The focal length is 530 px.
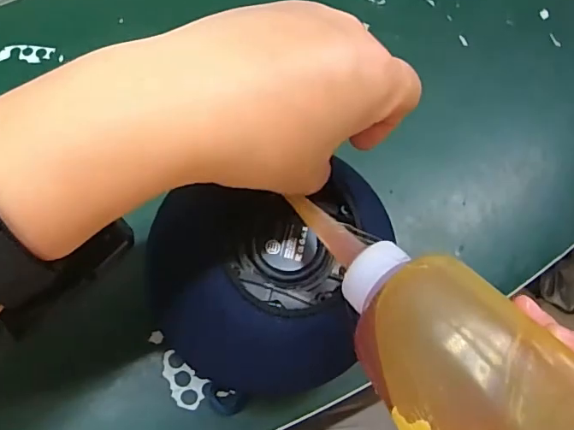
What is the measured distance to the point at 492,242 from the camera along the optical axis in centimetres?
38.0

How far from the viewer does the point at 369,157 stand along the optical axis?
1.267ft

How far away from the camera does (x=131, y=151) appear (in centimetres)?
14.4

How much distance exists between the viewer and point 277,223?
0.253m
